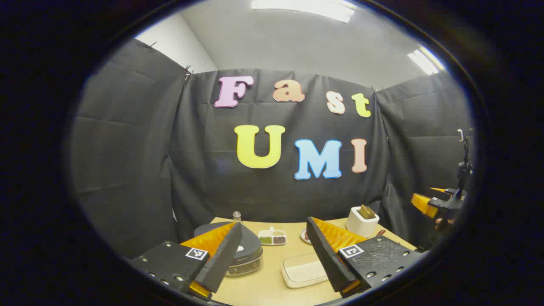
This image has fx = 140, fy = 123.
Of the rice cooker seen at (248, 255) and point (225, 105), the one sitting further away is point (225, 105).
Of the divided condiment dish seen at (273, 237) and point (206, 216), the one sitting further away is point (206, 216).
Straight-line distance, point (225, 105) to the rice cooker seen at (248, 255): 42.2 in.
Point (179, 161) and the divided condiment dish seen at (273, 237) are 36.1 in apart.
From the lens, point (380, 144) is about 40.0 in away.
The z-distance from the camera to point (326, 192) is 38.3 in.
Going straight from point (206, 216) to point (326, 192) covers 38.8 in.
Along the camera's viewing axis, point (349, 163) is 38.9 in out.
